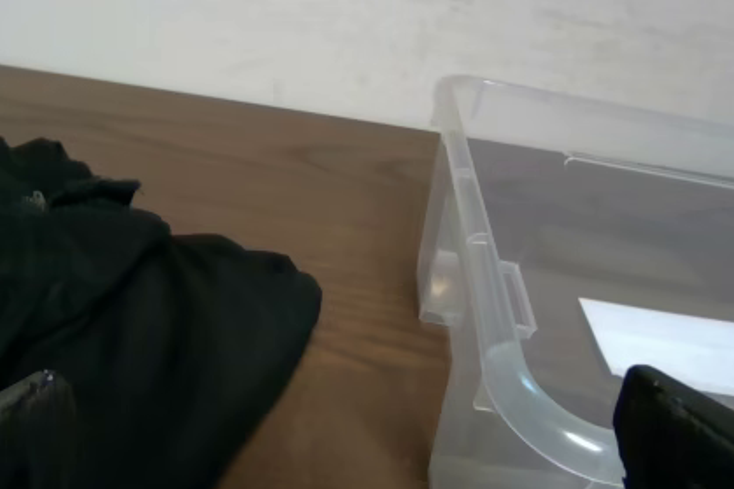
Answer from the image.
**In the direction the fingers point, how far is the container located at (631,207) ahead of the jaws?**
Approx. 27.9 cm.

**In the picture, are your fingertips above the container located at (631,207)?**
No.

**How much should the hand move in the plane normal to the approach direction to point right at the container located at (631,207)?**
Move the gripper 20.6 cm to the right and 10.7 cm down.

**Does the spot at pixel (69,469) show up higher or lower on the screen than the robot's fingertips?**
The spot at pixel (69,469) is lower in the camera image.

